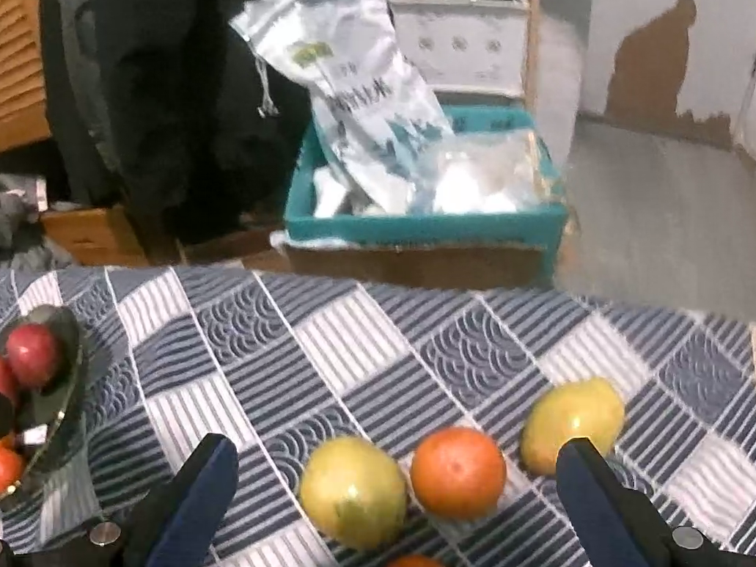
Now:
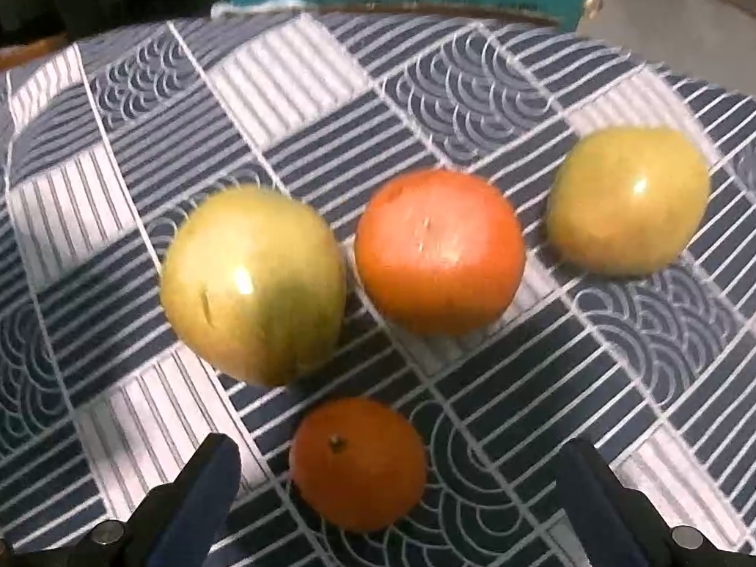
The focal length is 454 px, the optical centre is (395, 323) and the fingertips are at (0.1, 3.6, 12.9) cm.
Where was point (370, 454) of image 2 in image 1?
out of view
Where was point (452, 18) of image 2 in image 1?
[463, 293]
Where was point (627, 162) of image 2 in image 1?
[566, 413]
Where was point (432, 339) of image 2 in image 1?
[455, 521]
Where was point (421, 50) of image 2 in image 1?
[442, 323]
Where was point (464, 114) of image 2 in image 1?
[471, 370]
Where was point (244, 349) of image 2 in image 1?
[355, 529]
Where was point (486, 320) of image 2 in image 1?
[485, 510]
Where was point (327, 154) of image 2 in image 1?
[384, 401]
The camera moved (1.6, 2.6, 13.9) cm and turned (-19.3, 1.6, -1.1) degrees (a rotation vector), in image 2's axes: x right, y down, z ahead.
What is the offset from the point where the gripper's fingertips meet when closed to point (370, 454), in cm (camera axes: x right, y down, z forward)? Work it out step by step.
Same point in image 1: out of view, so can't triangulate
Estimated depth ≈ 13.2 cm
Right of the camera = (x − centre x) × depth / focal length = (370 − 395) × 13.2 / 454 = -0.7 cm
Down from the camera = (y − centre y) × depth / focal length = (454 − 323) × 13.2 / 454 = 3.8 cm
From the fingertips = (right, down, depth) − fingertips = (-0.7, 3.8, 13.2) − (0.1, 3.6, 12.9) = (-0.8, 0.2, 0.3) cm
If I closed now, would that point be between the fingertips? yes
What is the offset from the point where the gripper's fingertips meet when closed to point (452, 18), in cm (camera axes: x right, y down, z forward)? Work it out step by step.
Same point in image 1: (463, 293)
Lens distortion: too large to triangulate
Estimated depth ≈ 22.0 cm
Right of the camera ≈ 3.3 cm
Down from the camera ≈ -17.8 cm
From the fingertips = (right, down, depth) − fingertips = (3.3, -17.8, 22.0) − (0.1, 3.6, 12.9) = (3.2, -21.4, 9.1) cm
If I closed now, would that point be between the fingertips? no
